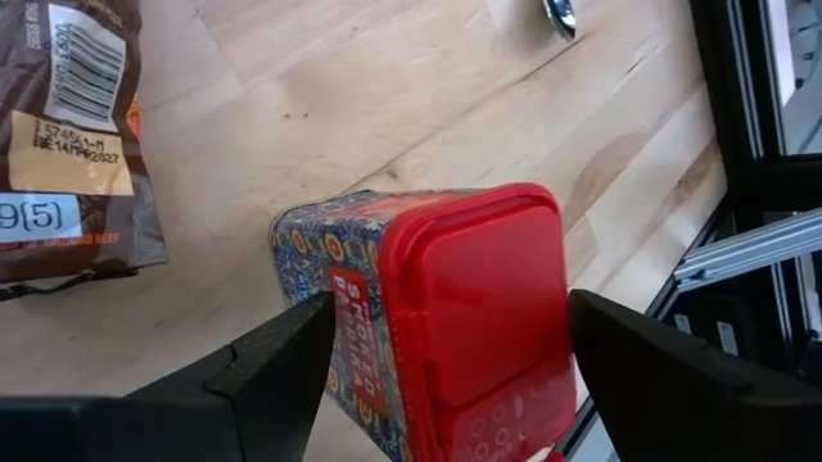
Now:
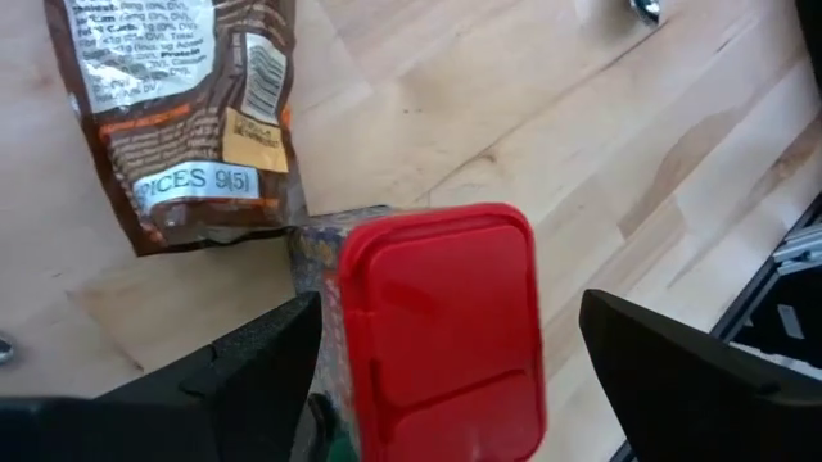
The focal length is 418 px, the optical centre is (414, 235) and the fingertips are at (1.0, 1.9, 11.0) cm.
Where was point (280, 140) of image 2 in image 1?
[121, 152]
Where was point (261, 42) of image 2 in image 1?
[76, 19]
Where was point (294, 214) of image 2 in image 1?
[144, 250]
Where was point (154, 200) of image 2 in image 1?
out of view
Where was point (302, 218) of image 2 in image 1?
[159, 253]
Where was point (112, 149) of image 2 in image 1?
out of view
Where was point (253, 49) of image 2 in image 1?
[62, 28]
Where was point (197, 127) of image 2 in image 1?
out of view
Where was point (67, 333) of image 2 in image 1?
out of view
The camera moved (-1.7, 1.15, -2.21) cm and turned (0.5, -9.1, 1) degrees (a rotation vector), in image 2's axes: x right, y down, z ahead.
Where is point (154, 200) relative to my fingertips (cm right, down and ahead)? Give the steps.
Match in image 1: out of view, so can't triangulate
Estimated depth ~ 10.5 cm
Right of the camera = (x - centre x) * depth / focal length = (154 - 414) * 10.5 / 418 = -6.5 cm
Down from the camera = (y - centre y) * depth / focal length = (200 - 235) * 10.5 / 418 = -0.9 cm
From the fingertips = (right, down, depth) - fingertips = (-6.5, -0.9, 10.5) - (1.0, 1.9, 11.0) = (-7.5, -2.8, -0.5) cm
Between the fingers? no
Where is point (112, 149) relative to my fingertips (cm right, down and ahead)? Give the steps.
Match in image 1: out of view, so can't triangulate
Estimated depth ~ 11.4 cm
Right of the camera ~ -8.4 cm
Down from the camera ~ -2.4 cm
From the fingertips = (right, down, depth) - fingertips = (-8.4, -2.4, 11.4) - (1.0, 1.9, 11.0) = (-9.4, -4.3, 0.4) cm
Between the fingers? no
